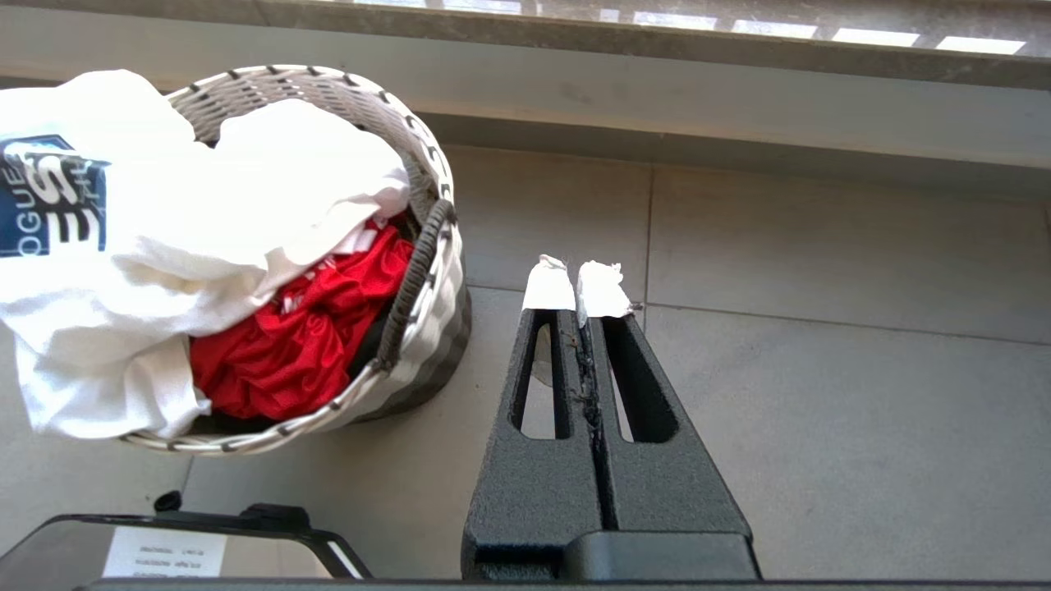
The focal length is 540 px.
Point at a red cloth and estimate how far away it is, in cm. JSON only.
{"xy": [268, 366], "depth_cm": 39.8}
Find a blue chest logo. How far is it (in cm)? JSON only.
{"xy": [52, 183], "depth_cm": 39.0}
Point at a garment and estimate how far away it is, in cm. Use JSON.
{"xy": [162, 228], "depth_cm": 35.4}
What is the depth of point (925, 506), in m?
0.682
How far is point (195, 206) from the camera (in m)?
0.363
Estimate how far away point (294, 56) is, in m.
0.701
